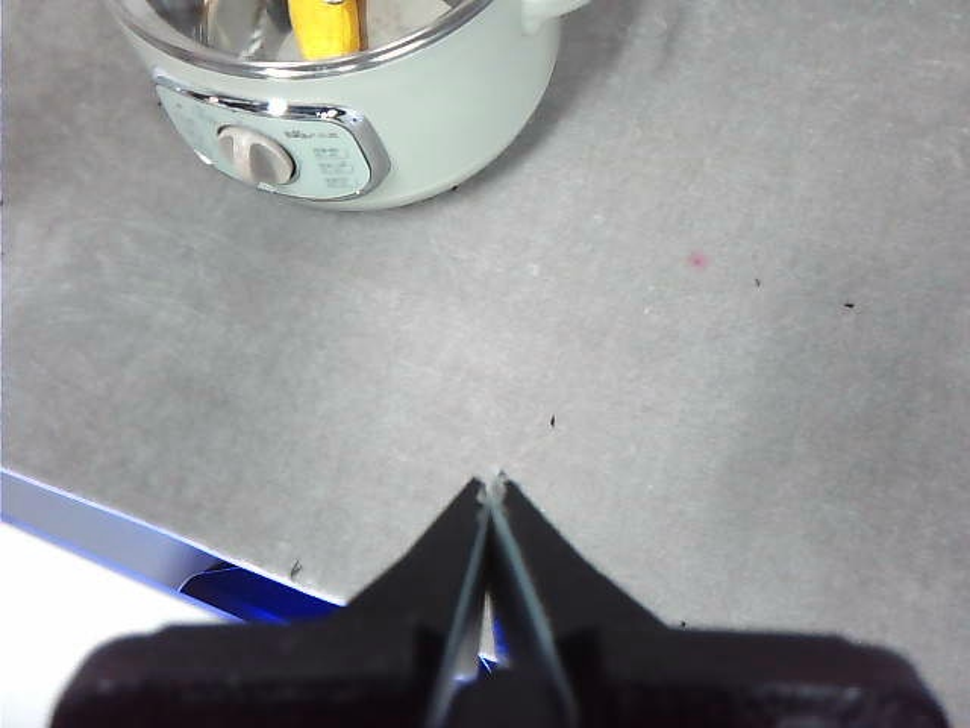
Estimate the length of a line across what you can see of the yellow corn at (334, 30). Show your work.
Physical size: about 4.0 cm
Endpoints: (294, 30), (359, 30)
Size in pixels = 359 - 294 = 65 px
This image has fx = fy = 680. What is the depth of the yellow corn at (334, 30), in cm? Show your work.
Distance from the camera = focal length * physical size / size in pixels = 680 * 4.0 / 65 = 41.8 cm
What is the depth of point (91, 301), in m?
0.42
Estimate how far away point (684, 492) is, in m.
0.38
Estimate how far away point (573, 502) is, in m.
0.38
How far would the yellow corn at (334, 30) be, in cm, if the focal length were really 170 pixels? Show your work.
Distance from the camera = focal length * physical size / size in pixels = 170 * 4.0 / 65 = 10.5 cm
